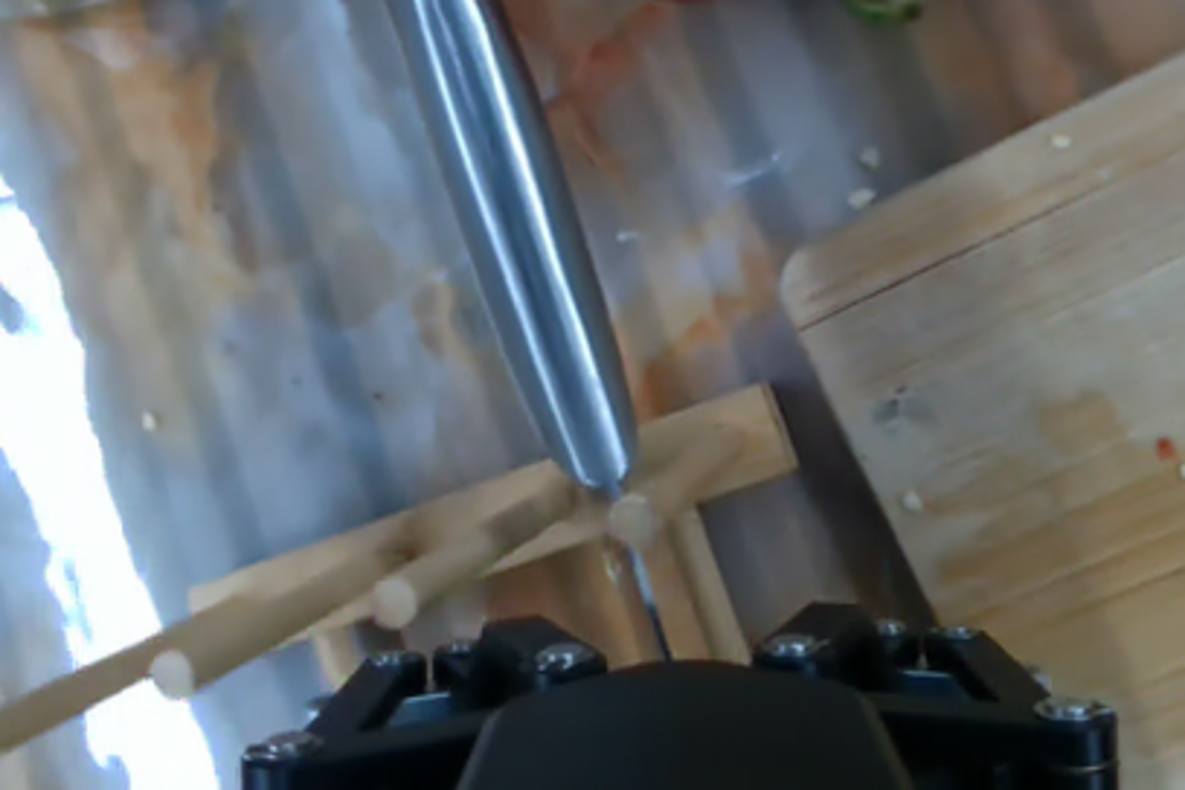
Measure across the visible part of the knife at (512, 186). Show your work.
True size: about 2.1 cm
Opposite edges: (454, 205), (562, 170)
Apparent size = sqrt((562 - 454)^2 + (205 - 170)^2) = 114 px
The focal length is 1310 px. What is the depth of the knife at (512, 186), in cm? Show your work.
Distance = focal length * true size / apparent size = 1310 * 2.1 / 114 = 24.1 cm
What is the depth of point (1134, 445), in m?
0.283
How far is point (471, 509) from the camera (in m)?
0.319
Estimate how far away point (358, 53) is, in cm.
34.1
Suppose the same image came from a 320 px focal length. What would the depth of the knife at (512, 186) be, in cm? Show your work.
Distance = focal length * true size / apparent size = 320 * 2.1 / 114 = 5.9 cm
